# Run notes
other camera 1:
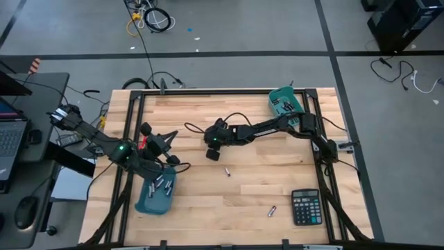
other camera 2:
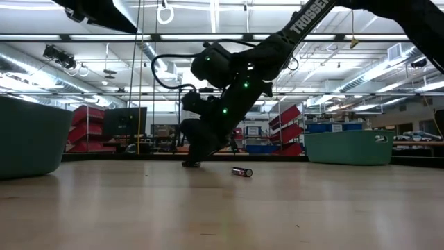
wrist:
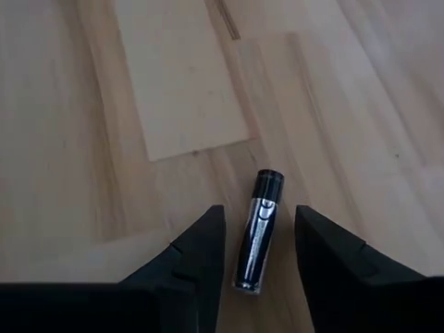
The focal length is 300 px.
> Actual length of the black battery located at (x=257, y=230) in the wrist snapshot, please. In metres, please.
0.043 m.
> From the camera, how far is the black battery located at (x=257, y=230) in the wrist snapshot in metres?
0.105 m.
